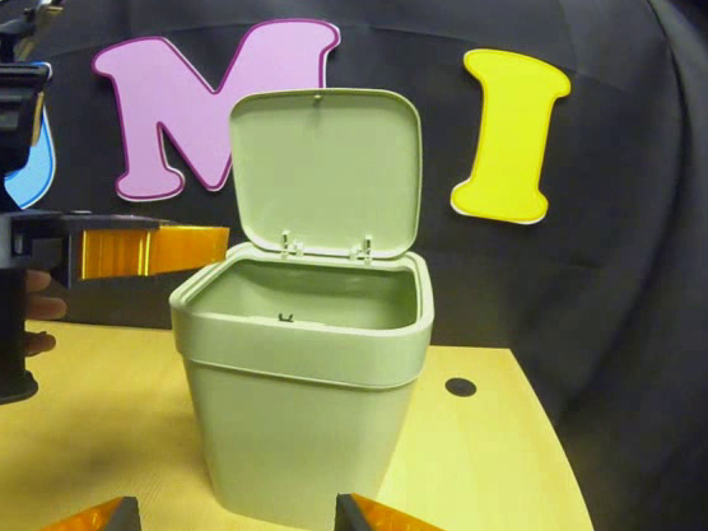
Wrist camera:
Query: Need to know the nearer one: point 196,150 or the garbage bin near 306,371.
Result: garbage bin near 306,371
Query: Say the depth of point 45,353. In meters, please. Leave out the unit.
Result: 0.617
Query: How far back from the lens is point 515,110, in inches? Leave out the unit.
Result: 19.9
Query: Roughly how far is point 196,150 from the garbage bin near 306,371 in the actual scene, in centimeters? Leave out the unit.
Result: 42.2
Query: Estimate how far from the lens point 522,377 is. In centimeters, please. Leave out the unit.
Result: 66.5
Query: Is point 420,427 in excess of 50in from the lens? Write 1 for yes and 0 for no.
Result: 0
